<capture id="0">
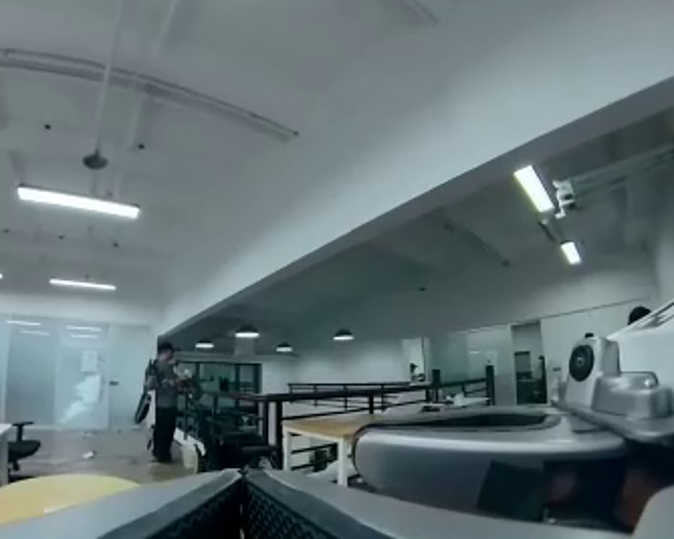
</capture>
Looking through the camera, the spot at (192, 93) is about 2.23 m away.
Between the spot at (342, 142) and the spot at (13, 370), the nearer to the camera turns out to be the spot at (342, 142).
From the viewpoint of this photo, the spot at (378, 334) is 7.40 m away.
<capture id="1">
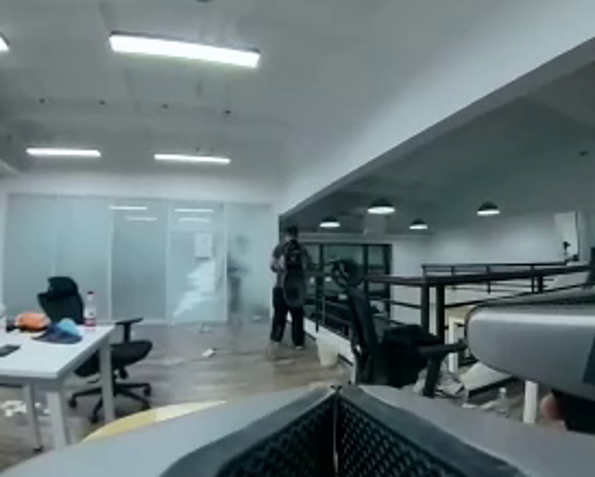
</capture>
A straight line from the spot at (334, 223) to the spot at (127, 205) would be 4.25 m long.
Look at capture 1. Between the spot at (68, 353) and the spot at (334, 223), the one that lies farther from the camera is the spot at (334, 223).
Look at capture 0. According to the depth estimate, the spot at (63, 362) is 4.34 m from the camera.
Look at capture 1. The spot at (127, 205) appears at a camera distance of 6.08 m.
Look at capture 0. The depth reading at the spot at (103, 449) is 3.19 m.
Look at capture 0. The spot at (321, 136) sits 2.69 m from the camera.
